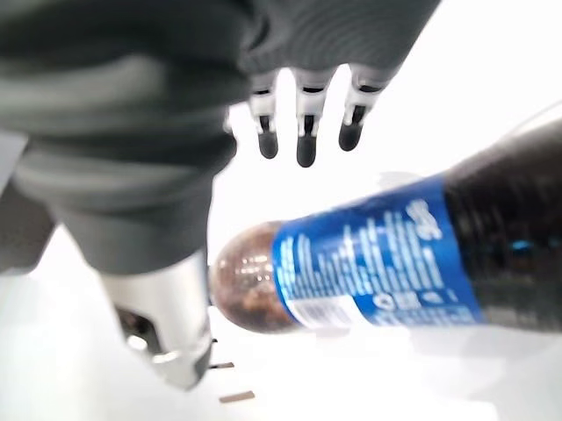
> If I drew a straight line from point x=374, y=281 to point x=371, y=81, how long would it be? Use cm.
7.6
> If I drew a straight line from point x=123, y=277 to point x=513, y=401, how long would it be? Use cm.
24.3
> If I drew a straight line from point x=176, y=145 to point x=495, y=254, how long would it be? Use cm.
7.3
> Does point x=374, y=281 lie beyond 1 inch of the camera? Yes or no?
Yes.
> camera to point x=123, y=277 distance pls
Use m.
0.066
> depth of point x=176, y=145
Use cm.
5.3
